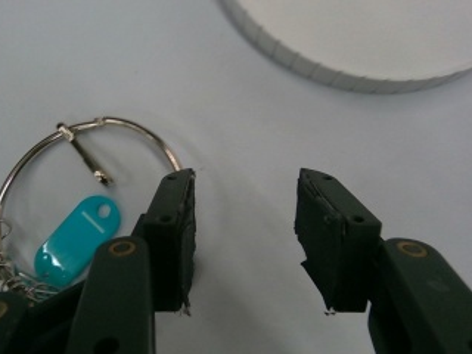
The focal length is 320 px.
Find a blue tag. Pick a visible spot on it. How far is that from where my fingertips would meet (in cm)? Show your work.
Where the fingertips would meet: at (244, 195), depth ≈ 11.2 cm
Blue tag: at (87, 227), depth ≈ 14.7 cm
Forward = object depth - fingertip depth = 14.7 - 11.2 = 3.5 cm
Right of the fingertips ≈ -6.9 cm
Down from the fingertips ≈ 1.7 cm
Total distance = sqrt(forward^2 + right^2 + down^2) = sqrt(3.5^2 + (-6.9)^2 + 1.7^2) = 7.9 cm
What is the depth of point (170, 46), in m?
0.15
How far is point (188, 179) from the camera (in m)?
0.10
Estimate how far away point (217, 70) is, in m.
0.15
